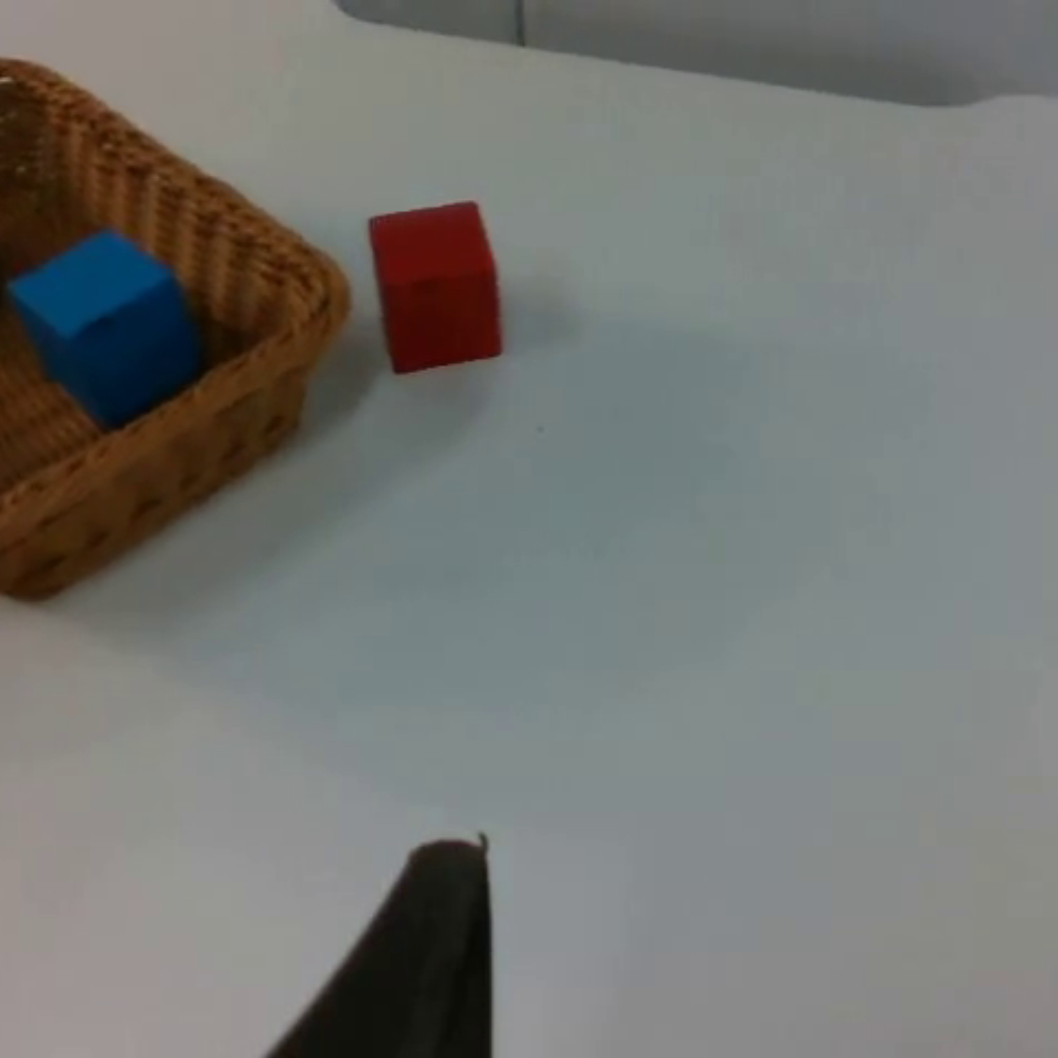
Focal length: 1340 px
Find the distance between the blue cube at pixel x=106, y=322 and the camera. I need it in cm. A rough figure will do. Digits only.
52
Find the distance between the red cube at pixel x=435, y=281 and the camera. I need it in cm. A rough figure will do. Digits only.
55
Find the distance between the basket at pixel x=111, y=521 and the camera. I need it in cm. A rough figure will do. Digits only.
50
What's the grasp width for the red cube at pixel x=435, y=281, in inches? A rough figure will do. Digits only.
2
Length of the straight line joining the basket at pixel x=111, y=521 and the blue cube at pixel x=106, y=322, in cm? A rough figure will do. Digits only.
8
